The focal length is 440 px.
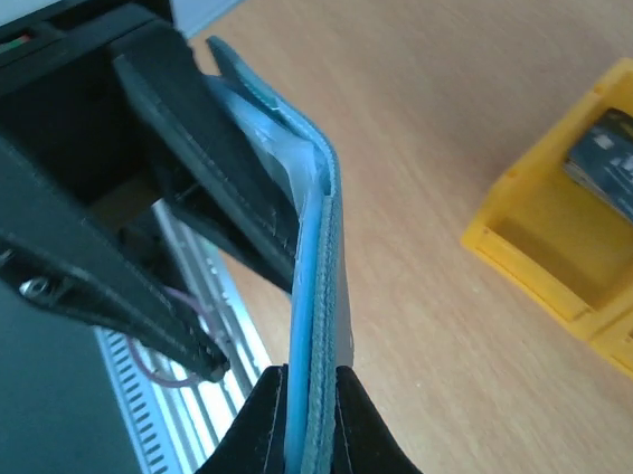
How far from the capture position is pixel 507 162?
0.41 m

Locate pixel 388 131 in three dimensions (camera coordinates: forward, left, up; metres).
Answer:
(0.454, -0.074, 0.109)

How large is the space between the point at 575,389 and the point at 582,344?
0.117ft

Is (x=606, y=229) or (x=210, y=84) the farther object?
(x=606, y=229)

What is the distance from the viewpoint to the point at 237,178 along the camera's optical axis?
0.356ft

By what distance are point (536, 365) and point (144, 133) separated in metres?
0.36

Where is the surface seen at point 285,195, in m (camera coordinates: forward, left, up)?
(0.112, 0.008, 0.011)

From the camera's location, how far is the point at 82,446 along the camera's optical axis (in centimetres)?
46.0

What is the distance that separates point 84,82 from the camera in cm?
11.2

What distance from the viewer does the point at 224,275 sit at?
0.47 metres

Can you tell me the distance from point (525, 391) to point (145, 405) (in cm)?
36.2

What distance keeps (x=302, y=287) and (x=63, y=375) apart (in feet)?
1.71

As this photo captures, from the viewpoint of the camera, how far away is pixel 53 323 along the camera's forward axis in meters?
0.51

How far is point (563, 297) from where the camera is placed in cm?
33.5

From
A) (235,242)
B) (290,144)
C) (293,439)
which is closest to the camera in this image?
(293,439)

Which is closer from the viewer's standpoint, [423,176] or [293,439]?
[293,439]

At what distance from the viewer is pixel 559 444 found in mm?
347

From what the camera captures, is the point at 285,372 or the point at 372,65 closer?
the point at 285,372

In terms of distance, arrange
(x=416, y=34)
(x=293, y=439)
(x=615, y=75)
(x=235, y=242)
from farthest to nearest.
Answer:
1. (x=416, y=34)
2. (x=615, y=75)
3. (x=235, y=242)
4. (x=293, y=439)

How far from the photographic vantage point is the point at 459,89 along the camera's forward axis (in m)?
0.44

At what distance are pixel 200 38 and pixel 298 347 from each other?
0.58 metres

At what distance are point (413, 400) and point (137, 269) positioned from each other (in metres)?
0.34

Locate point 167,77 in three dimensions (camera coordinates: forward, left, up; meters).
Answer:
(0.110, 0.038, 0.041)
